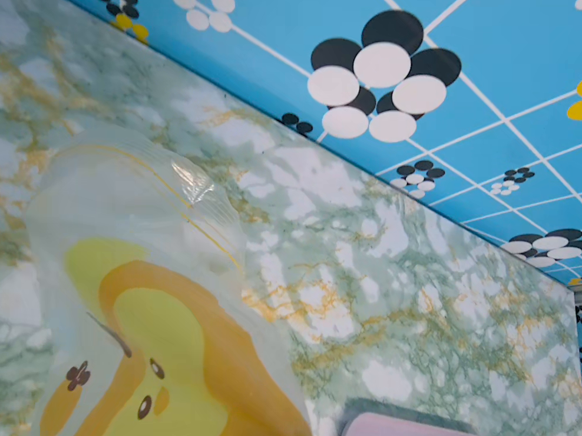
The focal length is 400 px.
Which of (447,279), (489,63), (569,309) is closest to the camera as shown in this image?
(489,63)

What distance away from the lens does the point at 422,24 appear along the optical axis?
1.194ft

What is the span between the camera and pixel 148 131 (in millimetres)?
387

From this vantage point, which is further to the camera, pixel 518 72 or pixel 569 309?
pixel 569 309

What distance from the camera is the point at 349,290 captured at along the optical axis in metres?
0.48

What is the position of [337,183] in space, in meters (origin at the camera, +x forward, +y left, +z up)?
(0.515, -0.063, 0.041)

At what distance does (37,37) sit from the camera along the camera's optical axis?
35.2cm

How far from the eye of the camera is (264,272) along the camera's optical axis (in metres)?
0.42

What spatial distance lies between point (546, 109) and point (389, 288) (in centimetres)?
26.3

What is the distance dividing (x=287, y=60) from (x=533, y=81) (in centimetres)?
24.9

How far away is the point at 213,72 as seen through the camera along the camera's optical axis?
44.4cm

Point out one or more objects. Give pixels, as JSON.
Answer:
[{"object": "ziploc bag", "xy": [141, 402]}]

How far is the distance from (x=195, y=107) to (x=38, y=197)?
0.18 metres

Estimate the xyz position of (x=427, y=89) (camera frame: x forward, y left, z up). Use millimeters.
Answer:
(429, -147, 127)

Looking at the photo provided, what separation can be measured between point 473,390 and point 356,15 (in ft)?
1.68

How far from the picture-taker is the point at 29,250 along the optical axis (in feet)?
1.02

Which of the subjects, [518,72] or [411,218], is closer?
[518,72]

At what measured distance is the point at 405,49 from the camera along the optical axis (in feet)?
1.28
